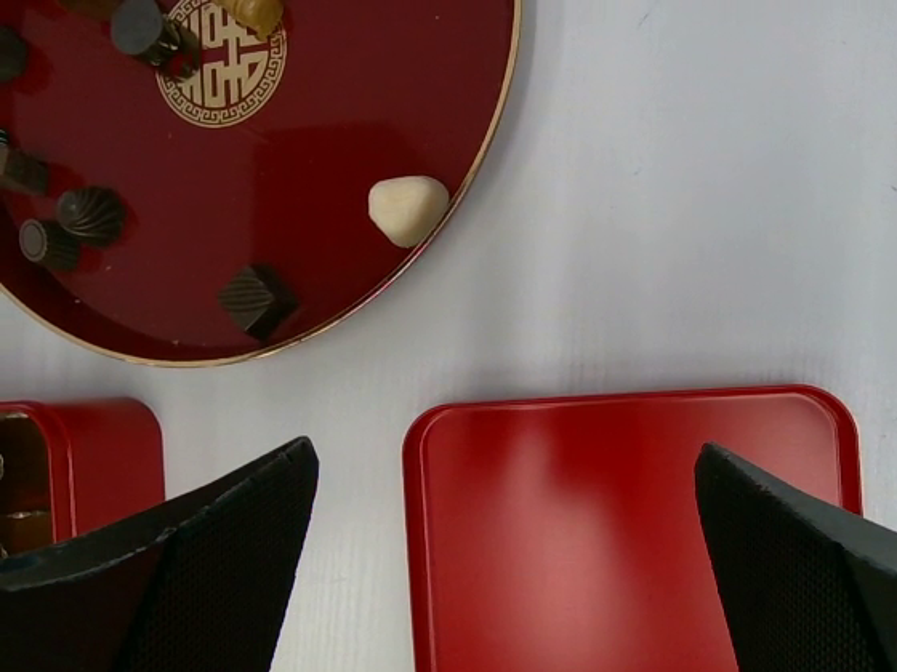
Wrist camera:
**Question:** Turned upside down by a half turn, would the image show the dark brown ridged chocolate at (258, 300) in its left half?
**Answer:** No.

**Question:** In a vertically flipped version of this photo, is the dark brown ridged chocolate at (258, 300) on the left or right?
**Answer:** Left.

**Question:** Relative to the gold emblem at (236, 80), is steering to the right a move toward or away from it?
**Answer:** Away from.

